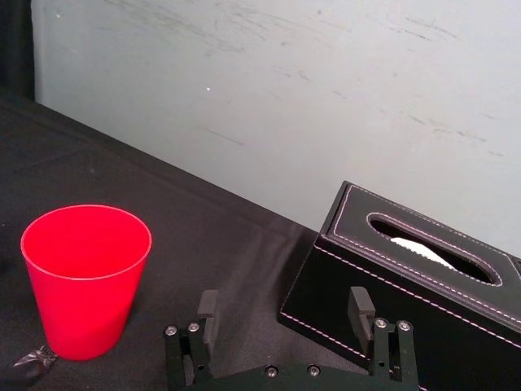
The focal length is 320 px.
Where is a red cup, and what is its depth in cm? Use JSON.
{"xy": [85, 252], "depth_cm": 21.6}
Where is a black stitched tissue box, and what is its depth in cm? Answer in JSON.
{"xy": [461, 303], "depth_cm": 21.0}
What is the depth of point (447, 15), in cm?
52.8
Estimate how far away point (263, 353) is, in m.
0.244
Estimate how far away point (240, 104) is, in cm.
69.0
